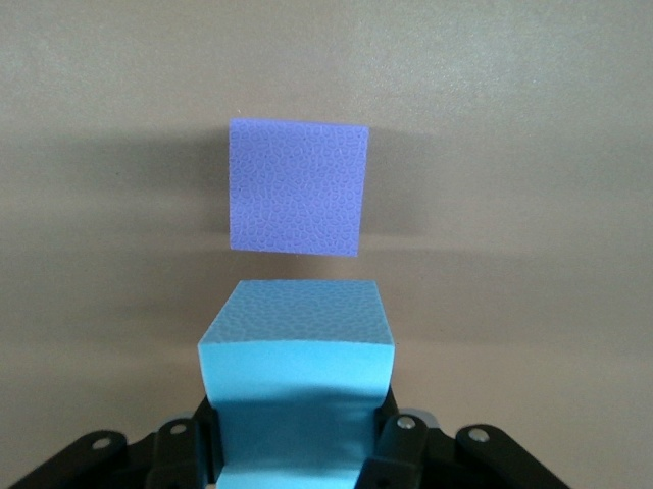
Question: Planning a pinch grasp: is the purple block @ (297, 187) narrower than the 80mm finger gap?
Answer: Yes.

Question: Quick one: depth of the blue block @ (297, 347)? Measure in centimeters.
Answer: About 11.9cm.

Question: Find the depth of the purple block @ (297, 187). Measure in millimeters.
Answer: About 171mm.

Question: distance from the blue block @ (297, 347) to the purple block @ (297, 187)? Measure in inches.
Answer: About 3.0in.

